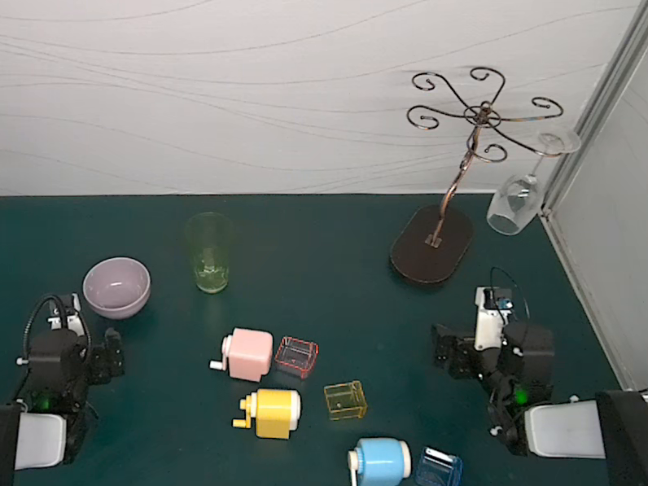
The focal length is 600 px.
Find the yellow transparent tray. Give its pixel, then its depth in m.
(350, 397), 0.966 m
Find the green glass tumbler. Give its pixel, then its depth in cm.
(211, 252), 101.5 cm
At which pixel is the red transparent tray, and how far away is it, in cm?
(299, 361), 99.5 cm
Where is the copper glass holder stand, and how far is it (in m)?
(435, 241), 1.144 m
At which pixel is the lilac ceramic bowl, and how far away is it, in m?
(118, 286), 1.047 m
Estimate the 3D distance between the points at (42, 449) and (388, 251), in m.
0.722
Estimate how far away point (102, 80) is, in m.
1.093
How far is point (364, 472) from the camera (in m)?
0.814
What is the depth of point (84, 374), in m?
0.830
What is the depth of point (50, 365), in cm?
72.8
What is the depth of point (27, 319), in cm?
72.8
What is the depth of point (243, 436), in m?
0.921
